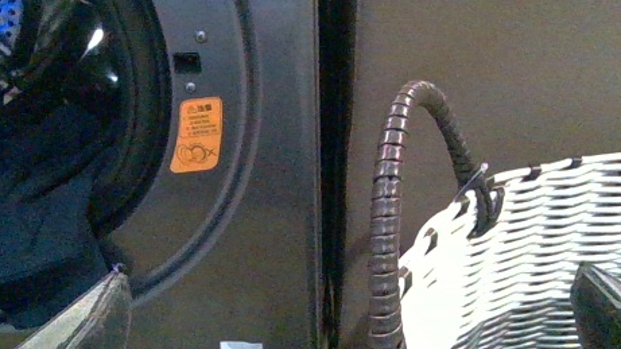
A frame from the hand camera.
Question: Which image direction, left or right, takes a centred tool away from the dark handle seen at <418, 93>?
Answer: left

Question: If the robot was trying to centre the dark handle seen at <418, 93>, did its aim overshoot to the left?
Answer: yes

